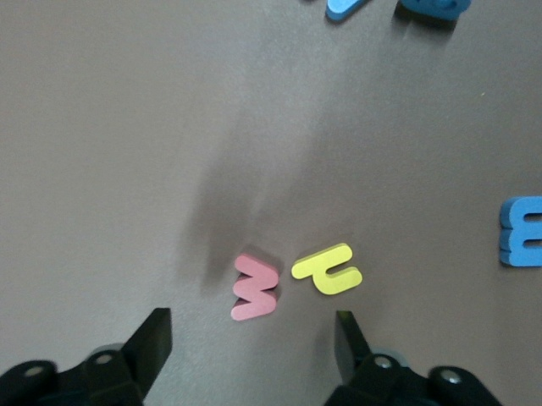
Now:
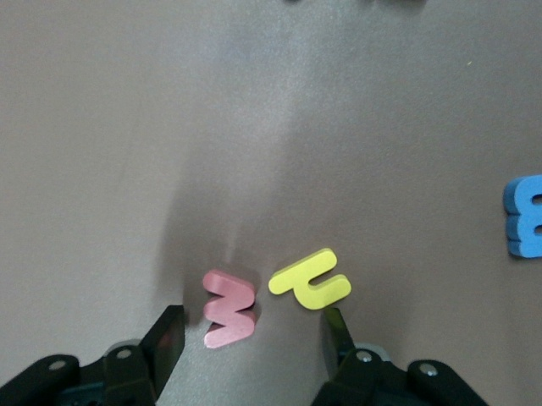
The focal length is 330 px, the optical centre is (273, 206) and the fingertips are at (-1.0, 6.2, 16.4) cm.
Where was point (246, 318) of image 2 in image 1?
[269, 296]
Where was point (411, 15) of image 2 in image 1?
[436, 47]
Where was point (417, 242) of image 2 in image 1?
[422, 244]
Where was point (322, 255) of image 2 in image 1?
[339, 248]
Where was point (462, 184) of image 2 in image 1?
[466, 199]
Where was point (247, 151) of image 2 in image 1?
[282, 153]
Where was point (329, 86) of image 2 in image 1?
[359, 103]
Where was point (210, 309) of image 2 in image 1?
[239, 286]
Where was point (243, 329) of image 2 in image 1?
[266, 306]
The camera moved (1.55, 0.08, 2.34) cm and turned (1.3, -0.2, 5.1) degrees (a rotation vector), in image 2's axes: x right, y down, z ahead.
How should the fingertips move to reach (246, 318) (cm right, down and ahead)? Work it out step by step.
Match in image 1: (269, 296)
Lens distortion: small
Corrected for the turn = (269, 296) rotated by (-1.3, 0.2, -5.1) degrees = (279, 304)
Parallax in x = 279 - 246 = 33 px
Pixels from centre = 279 - 273 = 6 px
Depth = (focal length * move right - pixels from centre * move ahead) / parallax = (330 * 1.55 - 6 * 2.34) / 33 = (511.5 - 14.04) / 33 = 497.46 / 33 = 15.1 cm
Right of the camera = (x - centre x) * depth / focal length = (246 - 273) * 15.1 / 330 = -1.2 cm
Down from the camera = (y - centre y) * depth / focal length = (318 - 206) * 15.1 / 330 = 5.1 cm
Offset = (right, down, depth) - fingertips = (-1.2, 5.1, 15.1) - (-1.0, 6.2, 16.4) = (-0.2, -1.1, -1.3) cm
Between the fingers? maybe
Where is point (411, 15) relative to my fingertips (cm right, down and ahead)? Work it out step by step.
Match in image 1: (436, 47)
Lens distortion: small
Corrected for the turn = (436, 47) rotated by (-1.3, 0.2, -5.1) degrees = (421, 42)
Parallax in y = 42 - 15 = 27 px
Pixels from centre = 42 - 206 = -164 px
Depth = (focal length * move down - pixels from centre * move ahead) / parallax = (330 * 0.08 - (-164) * 2.34) / 27 = (26.4 - (-383.76)) / 27 = 410.16 / 27 = 15.2 cm
Right of the camera = (x - centre x) * depth / focal length = (411 - 273) * 15.2 / 330 = 6.4 cm
Down from the camera = (y - centre y) * depth / focal length = (15 - 206) * 15.2 / 330 = -8.8 cm
Offset = (right, down, depth) - fingertips = (6.4, -8.8, 15.2) - (-1.0, 6.2, 16.4) = (7.4, -15.0, -1.2) cm
Between the fingers? no
